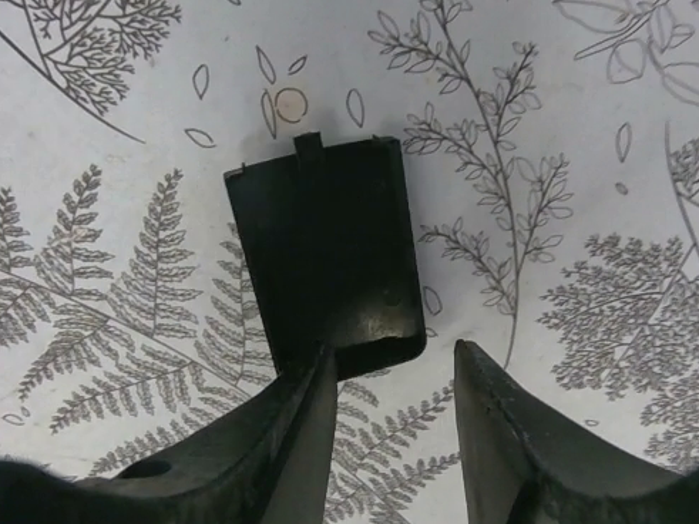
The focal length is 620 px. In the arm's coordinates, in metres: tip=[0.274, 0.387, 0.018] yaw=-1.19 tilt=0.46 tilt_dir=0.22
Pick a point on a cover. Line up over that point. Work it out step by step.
Cover: pixel (326, 249)
Where the gripper would land: (393, 348)
Gap right in the picture ≈ -0.015 m
Gap up in the picture ≈ 0.027 m
Picture right, in the arm's axes = (cos(yaw), sin(yaw)) = (cos(-1.19), sin(-1.19)) = (0.372, -0.928)
Picture up, in the arm's axes = (-sin(yaw), cos(yaw)) = (0.928, 0.372)
Move = gap right × picture right + gap up × picture up = -0.015 × (0.372, -0.928) + 0.027 × (0.928, 0.372) = (0.019, 0.024) m
New position = tip + move = (0.274, 0.387) + (0.019, 0.024) = (0.293, 0.411) m
Distance to move = √(0.019² + 0.024²) = 0.031 m
Lined up before moving (within 0.02 m)? 0.031 ≥ 0.02, so no
